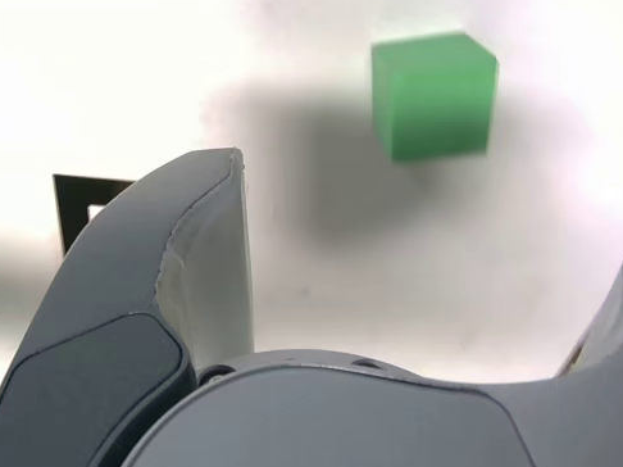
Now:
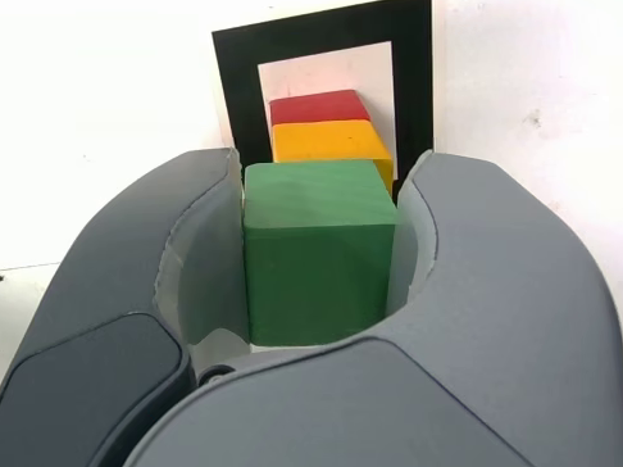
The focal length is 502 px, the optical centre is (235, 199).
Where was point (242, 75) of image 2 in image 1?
[73, 209]
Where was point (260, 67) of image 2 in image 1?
[89, 207]
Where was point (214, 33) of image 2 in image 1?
[52, 175]
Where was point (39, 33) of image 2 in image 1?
out of view
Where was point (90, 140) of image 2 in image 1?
out of view
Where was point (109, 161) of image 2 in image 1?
out of view
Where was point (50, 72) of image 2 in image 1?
out of view
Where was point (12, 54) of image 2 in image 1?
out of view
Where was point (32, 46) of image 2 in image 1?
out of view
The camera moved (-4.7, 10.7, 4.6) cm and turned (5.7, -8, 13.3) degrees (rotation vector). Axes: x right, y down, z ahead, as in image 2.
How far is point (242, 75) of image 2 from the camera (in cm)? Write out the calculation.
In image 1: (73, 209)
Lens distortion: small
With the camera's turn undone = (73, 209) rotated by (-5.7, 8, -13.3) degrees = (158, 286)
Disparity in y = 286 - 75 = 211 px
Pixels from centre = 286 - 199 = 87 px
Depth = (focal length * move down - pixels from centre * move ahead) / disparity = (502 * 10.7 - 87 * 4.6) / 211 = (5371.4 - 400.2) / 211 = 4971.2 / 211 = 23.6 cm
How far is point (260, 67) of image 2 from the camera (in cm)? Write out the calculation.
In image 1: (89, 207)
Lens distortion: small
With the camera's turn undone = (89, 207) rotated by (-5.7, 8, -13.3) degrees = (172, 281)
Disparity in y = 281 - 67 = 214 px
Pixels from centre = 281 - 199 = 82 px
Depth = (focal length * move down - pixels from centre * move ahead) / disparity = (502 * 10.7 - 82 * 4.6) / 214 = (5371.4 - 377.2) / 214 = 4994.2 / 214 = 23.3 cm
